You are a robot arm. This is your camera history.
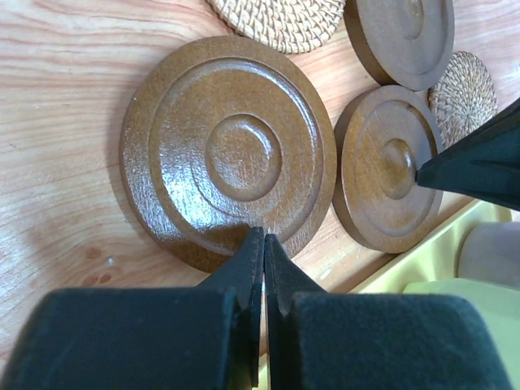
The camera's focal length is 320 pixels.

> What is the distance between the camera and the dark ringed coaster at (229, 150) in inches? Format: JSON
{"answer_in": 5.8}
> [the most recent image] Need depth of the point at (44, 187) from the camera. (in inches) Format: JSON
{"answer_in": 4.5}
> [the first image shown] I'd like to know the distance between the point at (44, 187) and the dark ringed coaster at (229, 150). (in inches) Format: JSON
{"answer_in": 2.9}
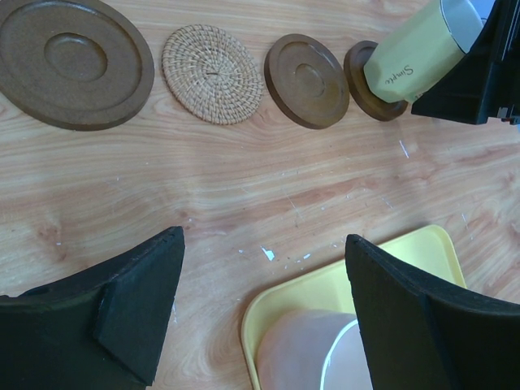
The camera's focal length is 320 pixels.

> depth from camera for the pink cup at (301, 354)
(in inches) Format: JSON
{"answer_in": 8.2}
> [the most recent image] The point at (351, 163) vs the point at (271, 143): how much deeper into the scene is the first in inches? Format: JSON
{"answer_in": 1.9}
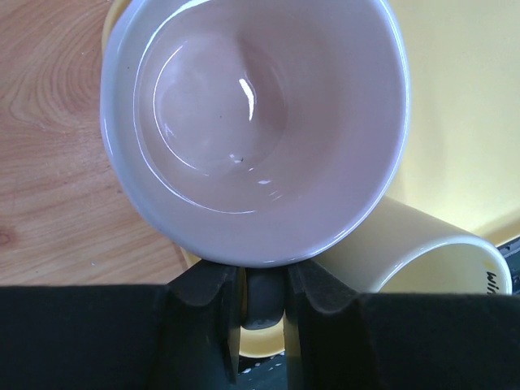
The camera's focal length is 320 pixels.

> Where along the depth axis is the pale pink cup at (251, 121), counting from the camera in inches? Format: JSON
{"answer_in": 6.1}
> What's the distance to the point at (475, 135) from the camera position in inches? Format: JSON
{"answer_in": 8.7}
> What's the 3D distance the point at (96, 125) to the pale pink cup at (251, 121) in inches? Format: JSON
{"answer_in": 3.0}
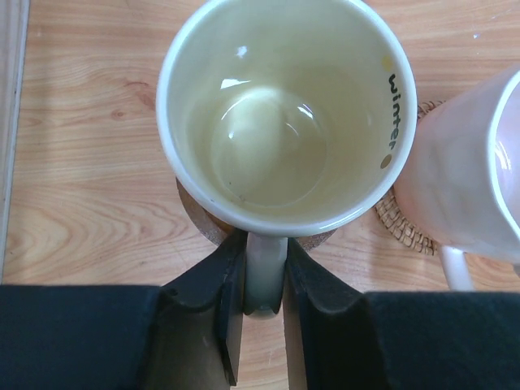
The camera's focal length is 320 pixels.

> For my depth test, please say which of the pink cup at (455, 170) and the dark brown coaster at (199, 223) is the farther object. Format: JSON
{"answer": "dark brown coaster"}
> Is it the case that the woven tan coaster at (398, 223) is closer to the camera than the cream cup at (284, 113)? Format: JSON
{"answer": false}
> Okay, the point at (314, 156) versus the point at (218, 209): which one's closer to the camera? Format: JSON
{"answer": "point at (218, 209)"}
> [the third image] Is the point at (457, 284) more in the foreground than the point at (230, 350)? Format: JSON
{"answer": false}
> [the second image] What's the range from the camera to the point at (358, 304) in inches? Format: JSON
{"answer_in": 4.9}
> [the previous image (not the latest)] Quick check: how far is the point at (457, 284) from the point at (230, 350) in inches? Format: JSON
{"answer_in": 4.9}
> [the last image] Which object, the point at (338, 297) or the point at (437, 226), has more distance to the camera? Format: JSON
{"answer": "point at (437, 226)"}
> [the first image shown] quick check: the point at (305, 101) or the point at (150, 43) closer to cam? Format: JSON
{"answer": "point at (150, 43)"}
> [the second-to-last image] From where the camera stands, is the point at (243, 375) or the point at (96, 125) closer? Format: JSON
{"answer": "point at (96, 125)"}
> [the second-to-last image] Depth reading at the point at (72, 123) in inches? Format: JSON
{"answer_in": 5.9}
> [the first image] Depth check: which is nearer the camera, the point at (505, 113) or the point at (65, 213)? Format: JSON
{"answer": "point at (65, 213)"}
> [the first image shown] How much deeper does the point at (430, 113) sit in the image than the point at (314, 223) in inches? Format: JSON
{"answer_in": 2.4}
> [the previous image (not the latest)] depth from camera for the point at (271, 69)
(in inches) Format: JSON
{"answer_in": 5.7}
